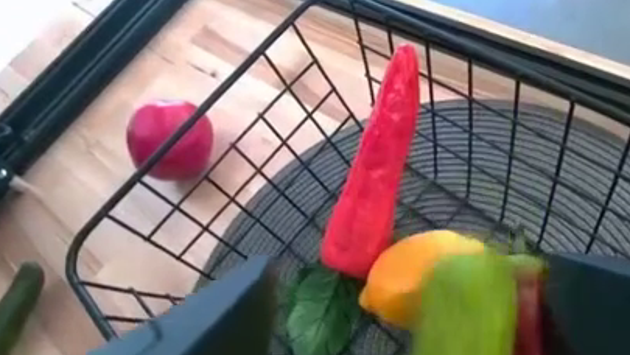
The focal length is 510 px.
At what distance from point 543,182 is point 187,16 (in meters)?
0.420

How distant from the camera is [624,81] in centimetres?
32.3

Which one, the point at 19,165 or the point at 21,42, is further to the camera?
the point at 21,42

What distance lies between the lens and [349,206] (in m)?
0.311

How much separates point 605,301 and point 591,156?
279 mm

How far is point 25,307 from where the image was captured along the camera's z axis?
1.422 ft

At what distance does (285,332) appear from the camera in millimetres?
338

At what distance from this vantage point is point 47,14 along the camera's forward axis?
2.200 feet

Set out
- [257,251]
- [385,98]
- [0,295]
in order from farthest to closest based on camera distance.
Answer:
[0,295], [257,251], [385,98]

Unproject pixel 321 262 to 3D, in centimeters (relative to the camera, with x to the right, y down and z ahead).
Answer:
(0.5, 5.6, 33.3)

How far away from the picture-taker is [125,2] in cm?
59.6

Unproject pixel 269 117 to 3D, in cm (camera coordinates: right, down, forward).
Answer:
(-3.7, -5.1, 44.2)

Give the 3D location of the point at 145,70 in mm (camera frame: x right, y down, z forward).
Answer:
(-175, -111, 551)

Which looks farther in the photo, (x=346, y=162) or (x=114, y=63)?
(x=114, y=63)

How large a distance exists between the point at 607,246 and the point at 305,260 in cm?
20.0

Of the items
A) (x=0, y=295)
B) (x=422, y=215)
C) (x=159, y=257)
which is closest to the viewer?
(x=422, y=215)

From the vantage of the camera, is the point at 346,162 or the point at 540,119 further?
the point at 346,162

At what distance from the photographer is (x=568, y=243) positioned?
0.987 ft

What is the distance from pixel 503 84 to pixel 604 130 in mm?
82

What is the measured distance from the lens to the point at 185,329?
0.072 metres

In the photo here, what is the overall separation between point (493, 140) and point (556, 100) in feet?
0.182

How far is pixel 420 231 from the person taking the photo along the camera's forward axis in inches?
13.45

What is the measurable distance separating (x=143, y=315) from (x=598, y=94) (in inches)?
14.71
